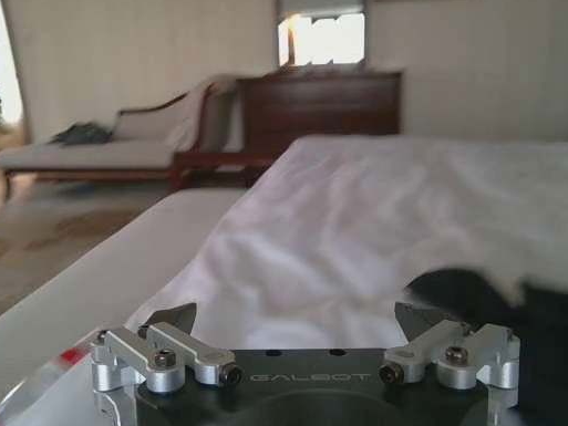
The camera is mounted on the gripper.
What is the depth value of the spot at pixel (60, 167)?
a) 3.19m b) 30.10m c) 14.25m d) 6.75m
a
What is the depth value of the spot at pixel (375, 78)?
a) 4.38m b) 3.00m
b
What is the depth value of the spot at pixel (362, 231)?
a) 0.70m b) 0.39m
a
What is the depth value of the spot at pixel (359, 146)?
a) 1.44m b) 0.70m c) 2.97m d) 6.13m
a
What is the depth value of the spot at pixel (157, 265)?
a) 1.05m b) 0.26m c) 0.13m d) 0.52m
a
